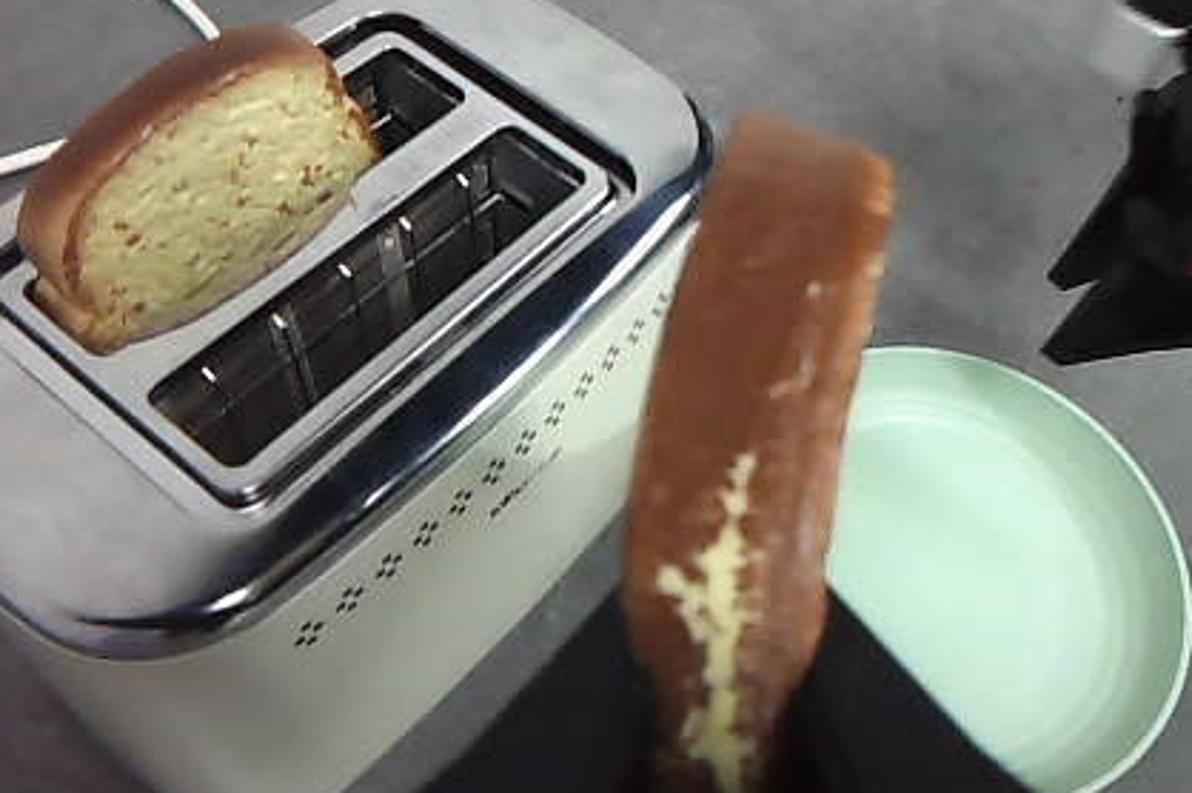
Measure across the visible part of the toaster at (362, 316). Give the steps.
True span: about 24.8 cm
Endpoints: (12, 633), (643, 63)
Span in the image = sqrt((643 - 12)^2 + (633 - 63)^2) = 850 px
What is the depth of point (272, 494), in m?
0.334
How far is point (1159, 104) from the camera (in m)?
0.504
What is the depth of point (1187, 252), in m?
0.504
